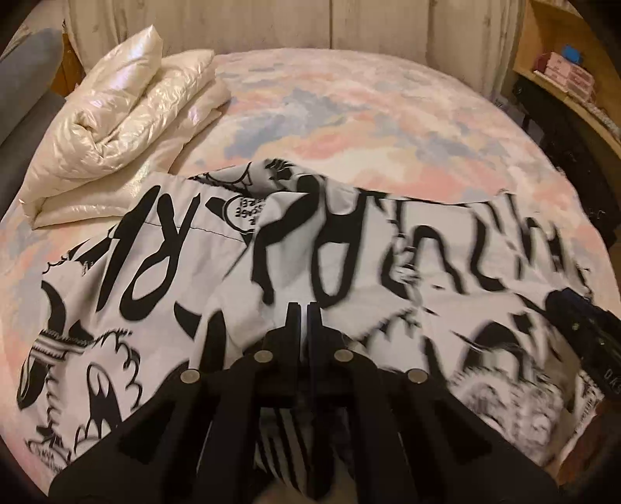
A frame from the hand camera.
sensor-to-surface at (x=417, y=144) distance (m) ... 0.309
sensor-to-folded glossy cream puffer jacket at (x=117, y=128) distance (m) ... 0.194
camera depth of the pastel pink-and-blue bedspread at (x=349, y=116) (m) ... 0.344
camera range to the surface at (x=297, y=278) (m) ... 0.139
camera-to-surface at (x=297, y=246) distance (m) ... 0.147
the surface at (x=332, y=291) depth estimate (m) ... 0.137
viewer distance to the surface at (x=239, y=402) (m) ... 0.052
